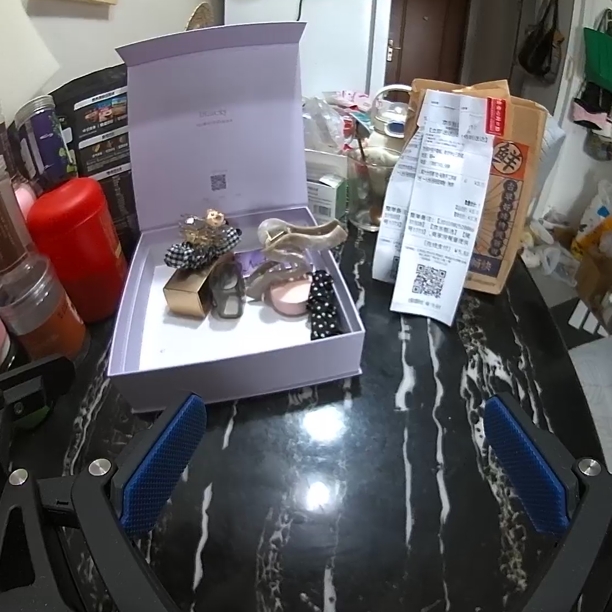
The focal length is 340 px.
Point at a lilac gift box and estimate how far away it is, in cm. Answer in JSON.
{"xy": [215, 115], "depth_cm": 34.5}
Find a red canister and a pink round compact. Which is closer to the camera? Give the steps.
Red canister: at (72, 230), depth ≈ 25.3 cm
Pink round compact: at (289, 297), depth ≈ 34.4 cm
Comparison: 25.3 < 34.4
Closer: red canister
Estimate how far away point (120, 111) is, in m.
0.306
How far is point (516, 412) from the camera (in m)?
0.084
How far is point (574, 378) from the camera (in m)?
0.310
